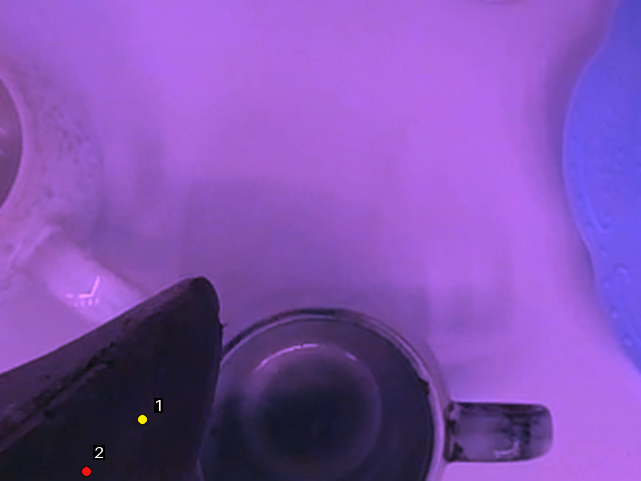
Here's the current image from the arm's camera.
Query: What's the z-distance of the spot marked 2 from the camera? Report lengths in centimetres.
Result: around 10.7 centimeters
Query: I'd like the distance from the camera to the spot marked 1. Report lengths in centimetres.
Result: around 12.2 centimeters
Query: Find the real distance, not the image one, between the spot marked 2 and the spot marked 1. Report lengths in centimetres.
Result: around 1.6 centimeters
